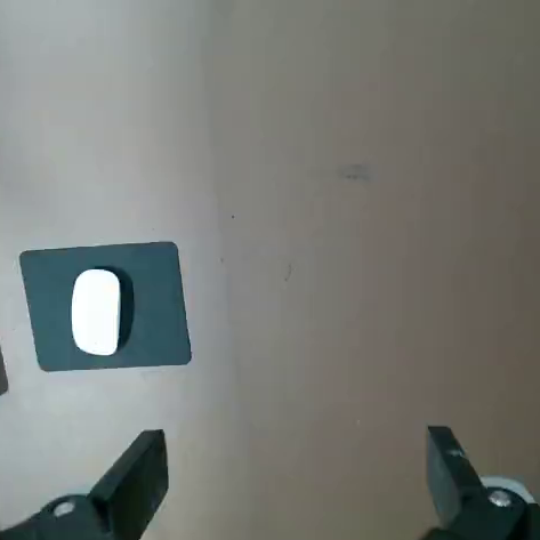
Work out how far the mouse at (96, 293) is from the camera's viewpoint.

I'd say 55.3 centimeters.

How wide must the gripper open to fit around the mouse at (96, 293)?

My estimate is 6.1 centimeters.

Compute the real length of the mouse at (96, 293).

I make the mouse at (96, 293) about 11.0 centimeters.

